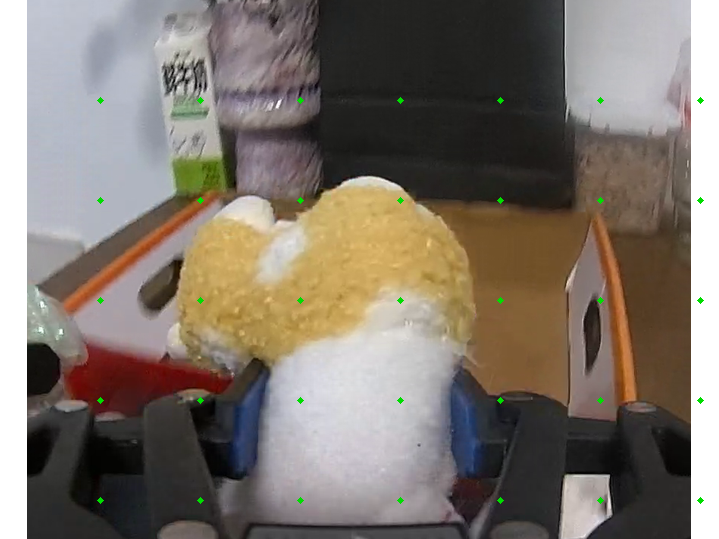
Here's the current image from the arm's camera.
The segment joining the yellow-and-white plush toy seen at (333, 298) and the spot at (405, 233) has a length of 0.9 inches.
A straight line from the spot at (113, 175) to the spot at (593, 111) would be 29.6 inches long.
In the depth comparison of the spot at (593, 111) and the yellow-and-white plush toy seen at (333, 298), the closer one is the yellow-and-white plush toy seen at (333, 298).
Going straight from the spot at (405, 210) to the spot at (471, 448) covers 2.5 inches.
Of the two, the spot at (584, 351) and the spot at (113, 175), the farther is the spot at (113, 175).
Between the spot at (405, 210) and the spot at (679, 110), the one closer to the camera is the spot at (405, 210).
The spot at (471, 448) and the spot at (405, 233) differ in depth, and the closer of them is the spot at (471, 448).
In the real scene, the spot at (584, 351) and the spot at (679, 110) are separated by 13.0 inches, point to point.
